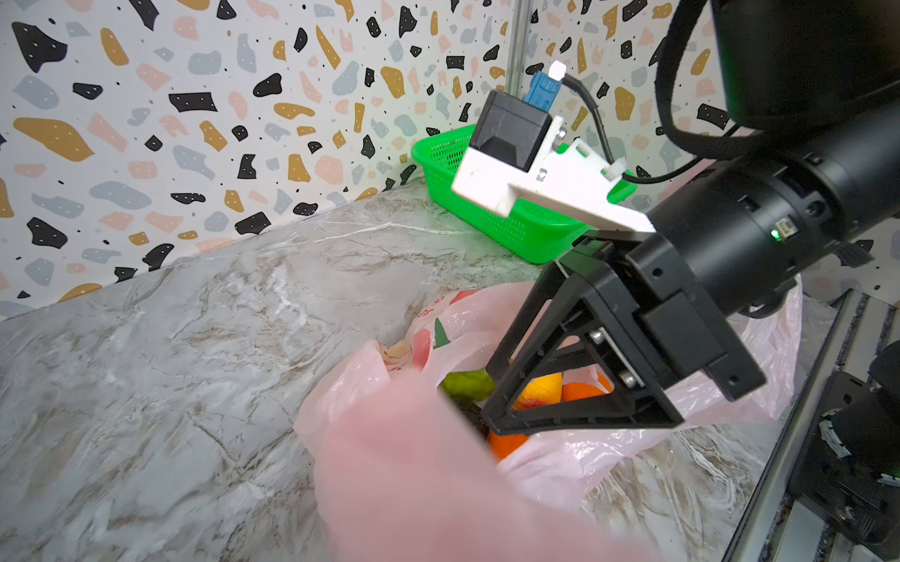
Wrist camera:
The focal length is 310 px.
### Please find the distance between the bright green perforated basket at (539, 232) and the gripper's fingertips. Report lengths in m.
0.418

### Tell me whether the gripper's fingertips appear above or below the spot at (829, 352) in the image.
below

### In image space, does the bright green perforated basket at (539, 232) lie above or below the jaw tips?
above

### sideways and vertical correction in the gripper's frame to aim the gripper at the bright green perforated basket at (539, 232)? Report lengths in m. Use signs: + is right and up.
0.140, -0.049

